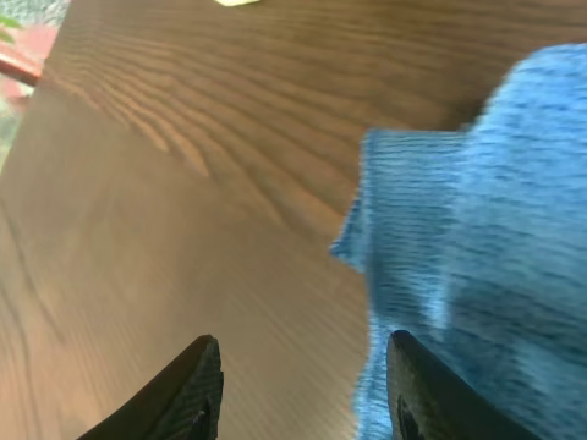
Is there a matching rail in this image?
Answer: no
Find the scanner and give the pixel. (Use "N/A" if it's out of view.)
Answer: N/A
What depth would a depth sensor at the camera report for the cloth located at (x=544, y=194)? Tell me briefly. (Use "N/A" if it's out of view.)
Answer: About 9.4 centimeters from the camera.
